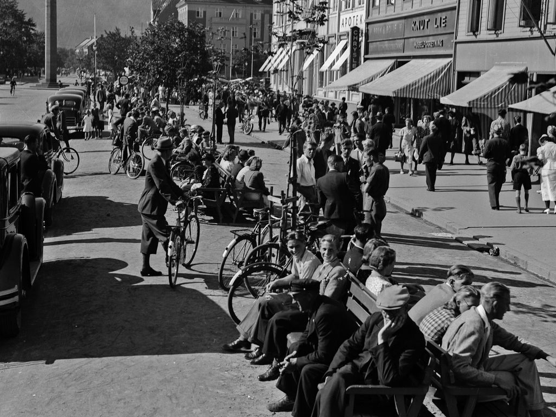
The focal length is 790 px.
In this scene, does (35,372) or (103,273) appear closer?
(35,372)

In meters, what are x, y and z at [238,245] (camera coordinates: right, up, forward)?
(-0.55, -0.50, 10.76)

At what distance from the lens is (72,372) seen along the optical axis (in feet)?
24.4

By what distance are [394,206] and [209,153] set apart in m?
4.62

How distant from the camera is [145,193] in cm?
1065

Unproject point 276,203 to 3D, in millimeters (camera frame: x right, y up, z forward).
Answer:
(-19, 79, 13492)

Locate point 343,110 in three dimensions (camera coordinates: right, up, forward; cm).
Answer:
(303, 454, 3648)

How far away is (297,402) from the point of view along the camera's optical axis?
6186mm

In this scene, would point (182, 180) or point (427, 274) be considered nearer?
point (427, 274)

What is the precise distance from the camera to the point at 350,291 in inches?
298

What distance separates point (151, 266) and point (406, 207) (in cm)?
804

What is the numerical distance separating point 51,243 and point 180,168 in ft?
19.6

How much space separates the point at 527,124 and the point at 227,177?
13.4m

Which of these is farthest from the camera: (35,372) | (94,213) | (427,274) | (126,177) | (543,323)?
(126,177)

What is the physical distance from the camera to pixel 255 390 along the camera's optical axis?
7.18 metres

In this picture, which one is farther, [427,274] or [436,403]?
[427,274]

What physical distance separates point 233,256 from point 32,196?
2758 mm

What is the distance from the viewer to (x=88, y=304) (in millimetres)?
9574

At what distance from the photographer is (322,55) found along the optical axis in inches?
2115

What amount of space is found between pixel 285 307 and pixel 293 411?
1.62m

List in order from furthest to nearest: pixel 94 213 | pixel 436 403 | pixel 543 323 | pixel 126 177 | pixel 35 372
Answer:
pixel 126 177 > pixel 94 213 > pixel 543 323 > pixel 35 372 > pixel 436 403

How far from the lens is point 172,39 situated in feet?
108

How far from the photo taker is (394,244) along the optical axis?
13.9m
